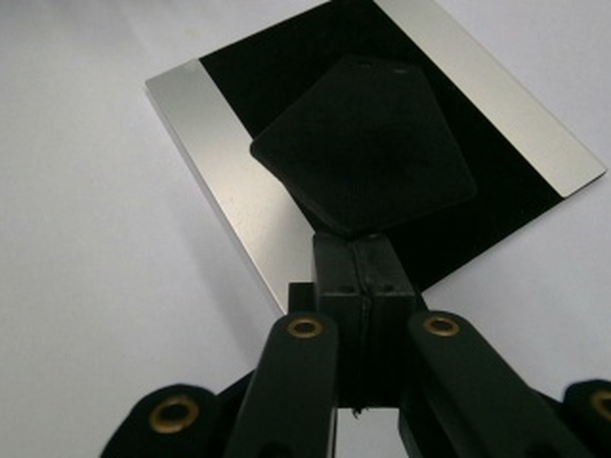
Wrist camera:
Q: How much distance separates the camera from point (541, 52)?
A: Point (541, 52) sits about 8.6 inches away.
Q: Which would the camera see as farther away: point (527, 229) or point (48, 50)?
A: Point (48, 50) is more distant.
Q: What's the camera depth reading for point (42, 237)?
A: Roughly 7.0 inches.
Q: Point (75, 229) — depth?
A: It's 7.1 inches away.
